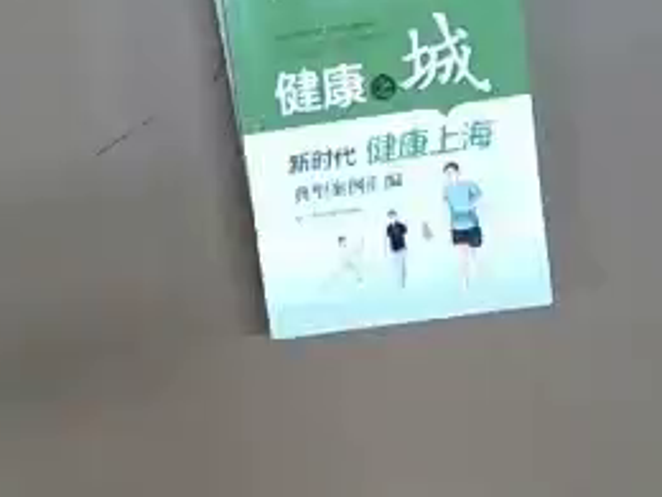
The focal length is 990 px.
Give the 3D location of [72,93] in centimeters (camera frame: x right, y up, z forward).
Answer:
(-16.2, 9.8, 60.2)

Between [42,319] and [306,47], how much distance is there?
9.64 inches

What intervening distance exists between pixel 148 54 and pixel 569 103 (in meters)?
0.267

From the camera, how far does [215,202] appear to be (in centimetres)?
62.5

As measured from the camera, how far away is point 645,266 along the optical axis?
667mm

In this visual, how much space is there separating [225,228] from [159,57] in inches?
4.56

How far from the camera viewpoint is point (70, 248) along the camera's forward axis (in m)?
0.621

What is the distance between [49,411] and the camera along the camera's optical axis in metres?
0.641

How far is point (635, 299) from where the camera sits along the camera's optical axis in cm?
67.1

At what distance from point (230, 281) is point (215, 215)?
0.146 feet

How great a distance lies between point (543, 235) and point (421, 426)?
0.155m

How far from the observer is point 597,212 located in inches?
25.83

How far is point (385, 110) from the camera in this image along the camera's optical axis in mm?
586

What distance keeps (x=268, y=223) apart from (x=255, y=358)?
0.340 feet

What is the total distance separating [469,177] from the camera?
600 mm

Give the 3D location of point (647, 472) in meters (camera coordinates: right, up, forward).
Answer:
(0.211, -0.150, 0.696)

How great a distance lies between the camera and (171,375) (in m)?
0.645

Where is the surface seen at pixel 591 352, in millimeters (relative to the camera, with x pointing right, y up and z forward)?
(170, -68, 674)
